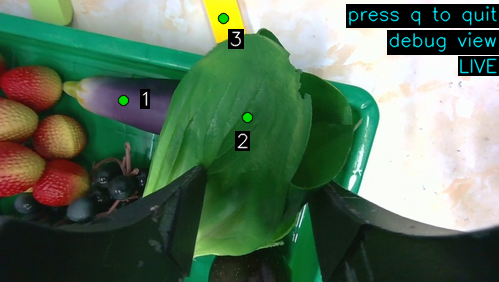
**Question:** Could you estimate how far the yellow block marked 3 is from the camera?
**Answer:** Around 7.7 inches.

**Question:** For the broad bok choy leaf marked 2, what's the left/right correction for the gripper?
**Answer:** 0.1 inches to the left or so.

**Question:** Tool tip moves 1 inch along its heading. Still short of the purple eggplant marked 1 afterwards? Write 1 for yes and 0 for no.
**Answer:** 1

